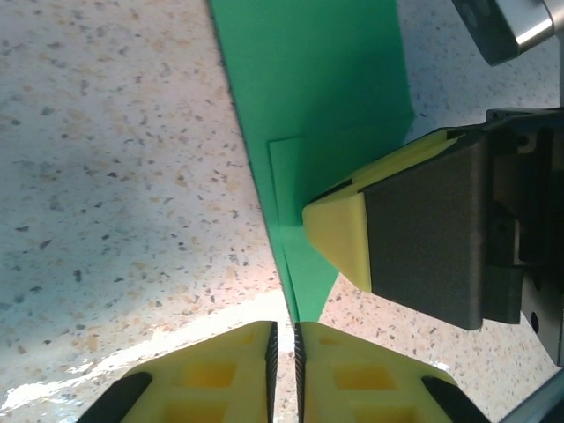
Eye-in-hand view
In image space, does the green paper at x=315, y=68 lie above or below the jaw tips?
In the camera image, the green paper at x=315, y=68 is above the jaw tips.

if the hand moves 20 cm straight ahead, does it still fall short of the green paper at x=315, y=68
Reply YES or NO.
NO

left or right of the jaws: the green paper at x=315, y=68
Right, as far as I can tell.

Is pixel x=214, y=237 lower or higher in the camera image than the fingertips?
In the camera image, pixel x=214, y=237 appears higher than the fingertips.

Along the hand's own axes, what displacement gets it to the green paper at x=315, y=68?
Move the gripper 1.2 cm to the right, 6.0 cm up and 9.7 cm forward.

